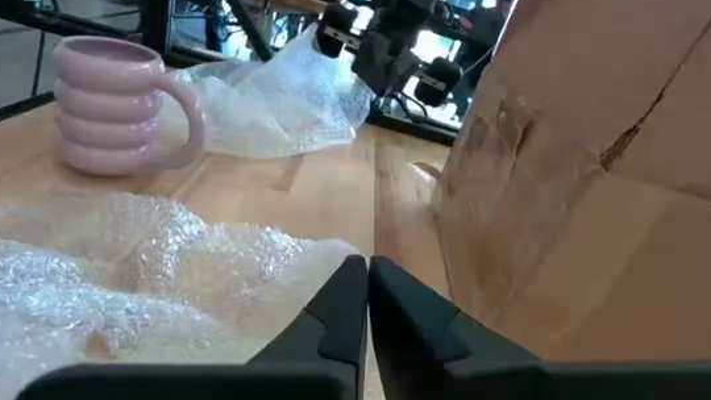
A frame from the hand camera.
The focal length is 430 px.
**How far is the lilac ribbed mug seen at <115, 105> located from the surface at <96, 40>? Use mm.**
65

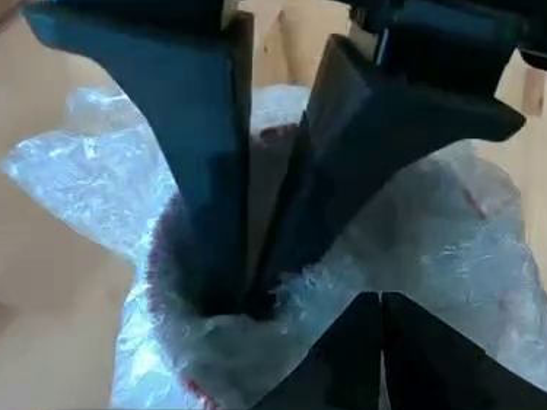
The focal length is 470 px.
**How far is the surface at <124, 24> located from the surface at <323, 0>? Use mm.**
285

